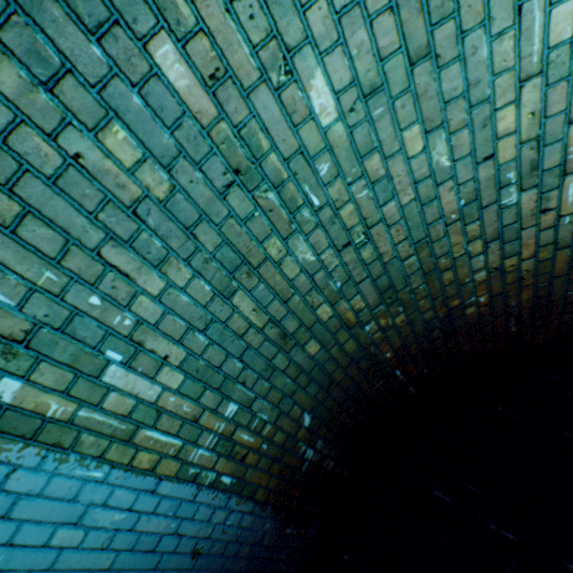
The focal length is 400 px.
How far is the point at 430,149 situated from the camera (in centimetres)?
185

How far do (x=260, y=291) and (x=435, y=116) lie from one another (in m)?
1.04

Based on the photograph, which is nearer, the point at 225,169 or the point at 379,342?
the point at 225,169

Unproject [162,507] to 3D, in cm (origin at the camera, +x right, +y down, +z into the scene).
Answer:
(-61, 109, 184)

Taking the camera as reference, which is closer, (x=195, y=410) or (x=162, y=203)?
(x=162, y=203)

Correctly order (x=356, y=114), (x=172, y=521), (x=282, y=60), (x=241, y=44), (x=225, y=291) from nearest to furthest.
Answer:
(x=241, y=44)
(x=282, y=60)
(x=356, y=114)
(x=225, y=291)
(x=172, y=521)

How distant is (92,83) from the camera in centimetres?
110

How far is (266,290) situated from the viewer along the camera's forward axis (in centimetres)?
192

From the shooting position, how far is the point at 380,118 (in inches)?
65.5

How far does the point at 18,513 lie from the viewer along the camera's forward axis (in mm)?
1292

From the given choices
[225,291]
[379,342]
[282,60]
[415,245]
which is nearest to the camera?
[282,60]

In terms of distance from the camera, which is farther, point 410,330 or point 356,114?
point 410,330

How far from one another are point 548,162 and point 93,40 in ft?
6.56

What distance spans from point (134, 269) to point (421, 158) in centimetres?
134

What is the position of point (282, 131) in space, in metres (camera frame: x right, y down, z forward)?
(-0.02, -0.57, 1.52)

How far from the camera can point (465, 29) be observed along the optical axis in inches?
59.3

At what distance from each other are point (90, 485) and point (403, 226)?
1.89 metres

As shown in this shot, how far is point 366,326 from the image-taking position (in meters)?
2.59

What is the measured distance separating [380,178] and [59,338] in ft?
4.87

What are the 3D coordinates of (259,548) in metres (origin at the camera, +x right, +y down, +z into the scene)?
(-0.20, 1.82, 2.65)

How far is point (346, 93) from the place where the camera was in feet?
5.04

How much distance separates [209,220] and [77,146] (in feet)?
1.75

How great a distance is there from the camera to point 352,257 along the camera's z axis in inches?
84.0
